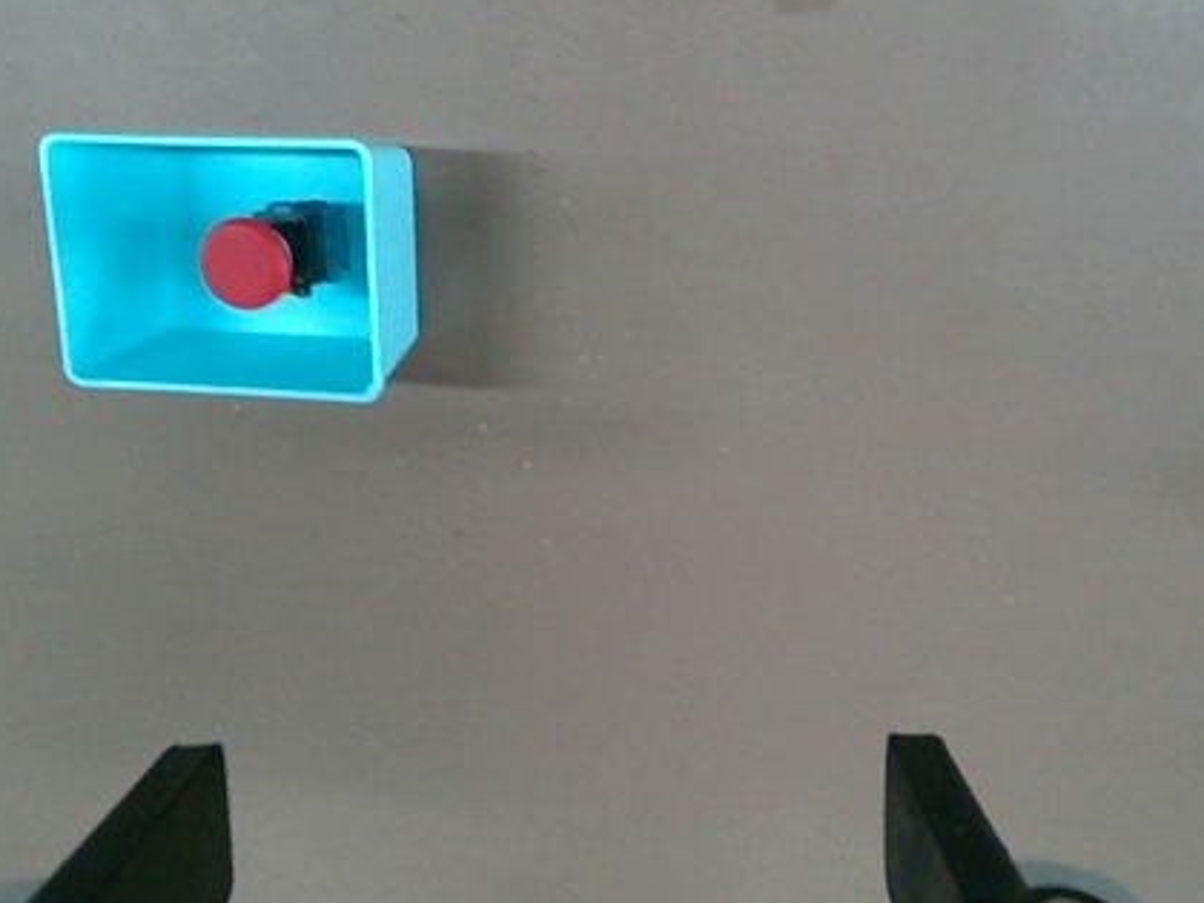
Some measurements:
Can you tell whether the red button is broader than 0.8 inches?
=> yes
